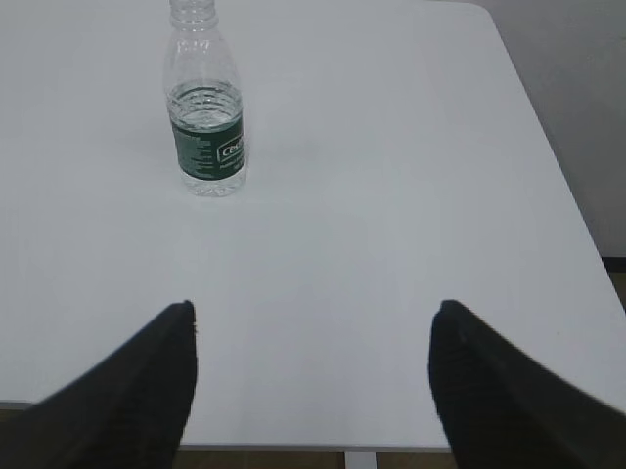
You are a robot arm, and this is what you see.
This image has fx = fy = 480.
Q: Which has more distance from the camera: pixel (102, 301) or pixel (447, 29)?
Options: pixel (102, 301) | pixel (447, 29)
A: pixel (447, 29)
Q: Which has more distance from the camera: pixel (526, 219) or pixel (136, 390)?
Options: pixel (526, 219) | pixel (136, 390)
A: pixel (526, 219)
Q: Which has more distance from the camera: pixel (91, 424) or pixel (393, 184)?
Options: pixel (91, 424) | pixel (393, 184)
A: pixel (393, 184)
